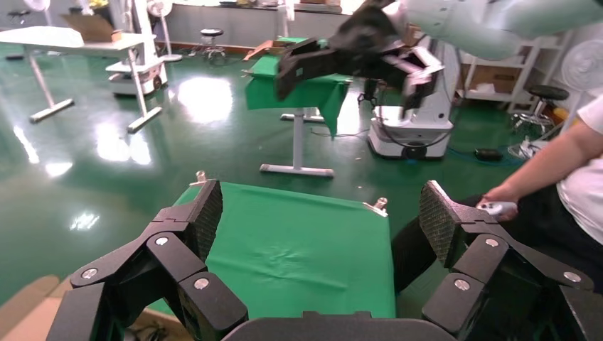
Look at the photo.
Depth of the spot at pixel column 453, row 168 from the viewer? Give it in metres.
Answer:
about 2.43 m
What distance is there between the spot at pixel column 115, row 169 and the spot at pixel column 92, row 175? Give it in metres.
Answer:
about 0.14 m
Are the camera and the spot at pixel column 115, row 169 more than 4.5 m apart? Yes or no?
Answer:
no
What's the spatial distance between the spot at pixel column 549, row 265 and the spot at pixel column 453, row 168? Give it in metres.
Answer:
about 2.59 m
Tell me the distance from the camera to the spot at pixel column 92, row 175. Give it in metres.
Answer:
about 2.10 m
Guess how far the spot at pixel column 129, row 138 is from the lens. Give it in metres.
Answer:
about 2.54 m
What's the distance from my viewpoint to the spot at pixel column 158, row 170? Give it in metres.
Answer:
about 2.19 m
